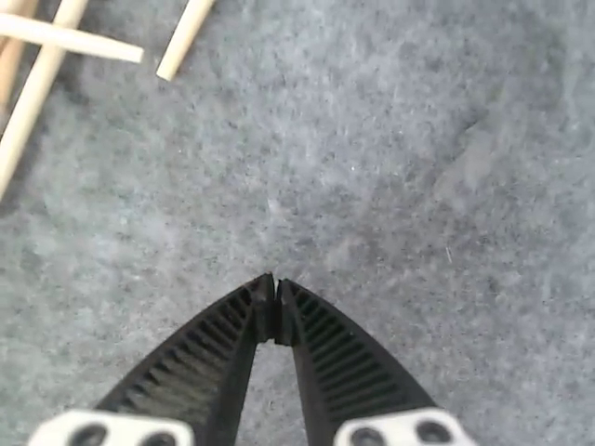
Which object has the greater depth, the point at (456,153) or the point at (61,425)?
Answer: The point at (456,153).
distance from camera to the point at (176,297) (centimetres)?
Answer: 13.7 cm.
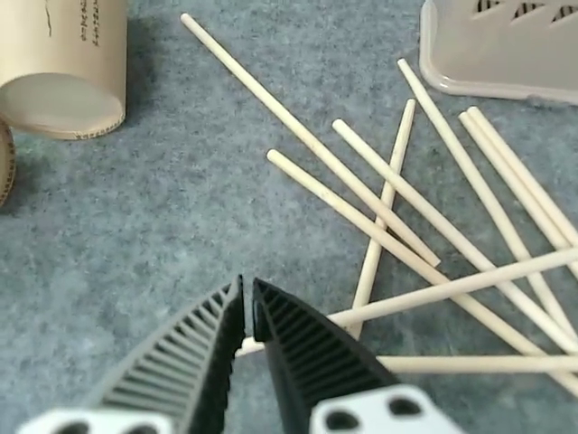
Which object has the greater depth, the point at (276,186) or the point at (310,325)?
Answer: The point at (276,186).
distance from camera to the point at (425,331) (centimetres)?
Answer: 17.2 cm.
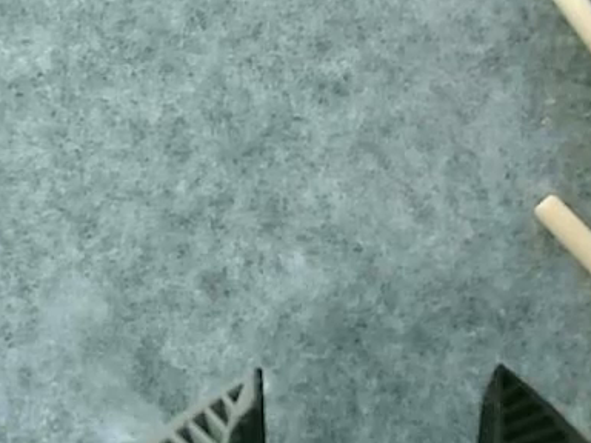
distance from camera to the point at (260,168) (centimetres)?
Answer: 16.2 cm.
